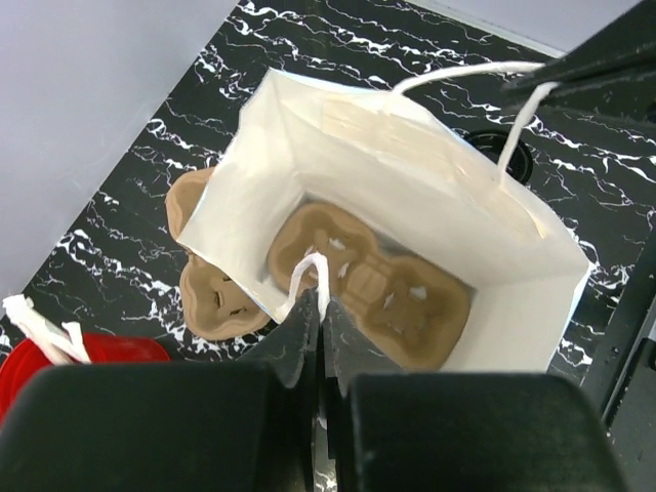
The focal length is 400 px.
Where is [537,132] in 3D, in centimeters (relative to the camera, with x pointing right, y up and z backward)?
(29.1, 16.4, -55.4)

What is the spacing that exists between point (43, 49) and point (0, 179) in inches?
6.33

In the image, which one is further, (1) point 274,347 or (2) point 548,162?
(2) point 548,162

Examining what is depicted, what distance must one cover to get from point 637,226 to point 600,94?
482 mm

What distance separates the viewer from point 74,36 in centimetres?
46.7

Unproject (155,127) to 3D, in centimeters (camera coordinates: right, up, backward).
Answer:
(-27.2, 19.1, -62.1)

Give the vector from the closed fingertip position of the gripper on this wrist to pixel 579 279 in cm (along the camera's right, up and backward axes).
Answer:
(14.7, 0.2, -8.1)

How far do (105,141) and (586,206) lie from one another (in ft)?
2.211

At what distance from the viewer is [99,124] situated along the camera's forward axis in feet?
1.818

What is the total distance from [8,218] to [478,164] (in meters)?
0.564

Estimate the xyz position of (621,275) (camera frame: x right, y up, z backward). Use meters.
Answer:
(0.366, -0.032, -0.495)

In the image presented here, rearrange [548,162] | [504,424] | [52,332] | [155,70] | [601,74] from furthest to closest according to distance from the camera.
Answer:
1. [155,70]
2. [548,162]
3. [52,332]
4. [601,74]
5. [504,424]

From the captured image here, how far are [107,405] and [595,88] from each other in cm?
16.6

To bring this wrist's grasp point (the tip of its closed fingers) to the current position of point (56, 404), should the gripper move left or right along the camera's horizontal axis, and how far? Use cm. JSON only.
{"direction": "left", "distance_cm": 2.0}

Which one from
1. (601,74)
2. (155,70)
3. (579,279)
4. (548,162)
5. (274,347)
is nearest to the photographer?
(274,347)

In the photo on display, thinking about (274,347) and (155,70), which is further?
(155,70)

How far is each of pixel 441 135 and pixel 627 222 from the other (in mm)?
414

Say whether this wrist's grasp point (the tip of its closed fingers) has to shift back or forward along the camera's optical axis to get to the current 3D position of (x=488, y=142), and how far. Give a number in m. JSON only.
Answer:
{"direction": "forward", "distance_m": 0.323}

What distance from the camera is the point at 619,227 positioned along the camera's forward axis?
1.676 ft

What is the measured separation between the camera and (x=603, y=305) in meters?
0.488

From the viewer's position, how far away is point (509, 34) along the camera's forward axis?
59.9 cm

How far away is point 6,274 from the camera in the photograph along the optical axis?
21.20 inches

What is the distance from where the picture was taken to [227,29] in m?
0.657

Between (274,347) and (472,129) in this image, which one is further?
(472,129)

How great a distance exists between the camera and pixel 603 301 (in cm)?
48.9

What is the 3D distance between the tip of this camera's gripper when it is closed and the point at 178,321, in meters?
0.444

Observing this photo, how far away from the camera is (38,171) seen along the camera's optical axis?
50.8 cm
